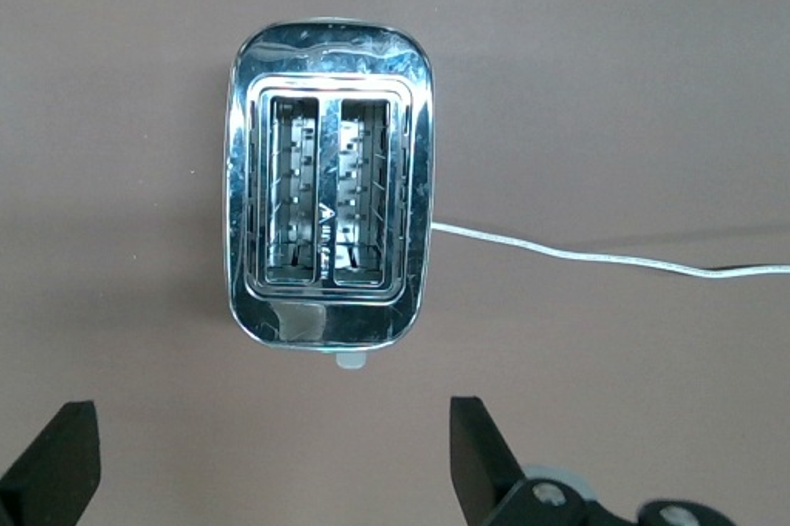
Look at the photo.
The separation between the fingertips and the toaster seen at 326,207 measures 286 millimetres.
